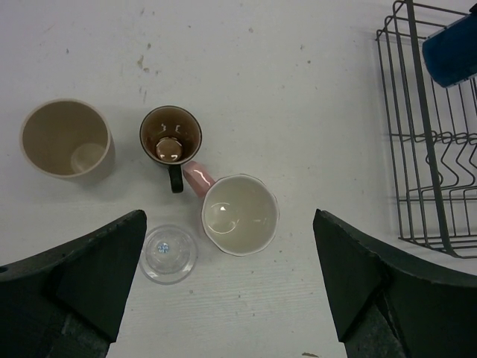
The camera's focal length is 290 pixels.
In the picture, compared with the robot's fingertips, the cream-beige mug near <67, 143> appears higher.
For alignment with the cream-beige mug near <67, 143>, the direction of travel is left.
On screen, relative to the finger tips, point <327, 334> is lower.
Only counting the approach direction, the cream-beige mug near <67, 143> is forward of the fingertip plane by 0.18 meters.
